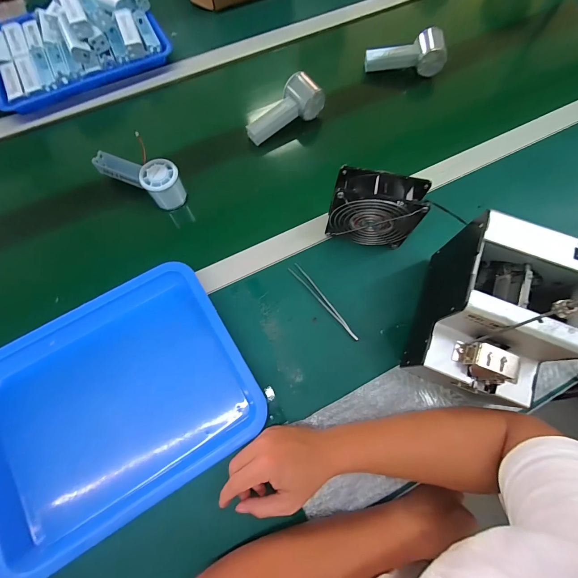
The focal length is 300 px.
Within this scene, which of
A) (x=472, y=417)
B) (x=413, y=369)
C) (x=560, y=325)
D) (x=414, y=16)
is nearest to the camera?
(x=560, y=325)

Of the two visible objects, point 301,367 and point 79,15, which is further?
point 79,15

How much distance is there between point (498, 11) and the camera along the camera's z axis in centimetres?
149.6

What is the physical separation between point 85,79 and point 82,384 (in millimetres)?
560

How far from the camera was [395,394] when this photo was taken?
403 mm

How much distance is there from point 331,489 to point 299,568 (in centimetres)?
8.3

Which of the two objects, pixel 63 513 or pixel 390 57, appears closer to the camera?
pixel 63 513

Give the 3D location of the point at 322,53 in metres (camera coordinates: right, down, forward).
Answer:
(0.128, -0.891, 1.141)

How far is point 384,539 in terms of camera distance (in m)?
0.325

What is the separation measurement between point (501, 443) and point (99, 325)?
0.513m

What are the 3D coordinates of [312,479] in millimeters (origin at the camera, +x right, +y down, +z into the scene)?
(26, 210, 332)

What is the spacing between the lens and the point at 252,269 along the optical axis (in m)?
0.467

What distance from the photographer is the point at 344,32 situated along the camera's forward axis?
109.0cm

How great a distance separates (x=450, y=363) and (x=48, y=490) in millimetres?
507

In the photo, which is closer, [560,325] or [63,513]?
[560,325]

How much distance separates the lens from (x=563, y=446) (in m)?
0.281

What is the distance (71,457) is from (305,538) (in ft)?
1.018

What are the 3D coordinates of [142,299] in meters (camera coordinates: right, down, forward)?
(-0.205, 0.014, 0.421)

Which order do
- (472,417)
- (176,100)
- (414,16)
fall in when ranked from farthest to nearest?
(414,16) > (176,100) > (472,417)

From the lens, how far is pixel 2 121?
0.552m

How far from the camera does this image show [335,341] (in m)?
0.431

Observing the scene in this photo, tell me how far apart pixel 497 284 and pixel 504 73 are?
1.038m

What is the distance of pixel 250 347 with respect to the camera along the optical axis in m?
0.419
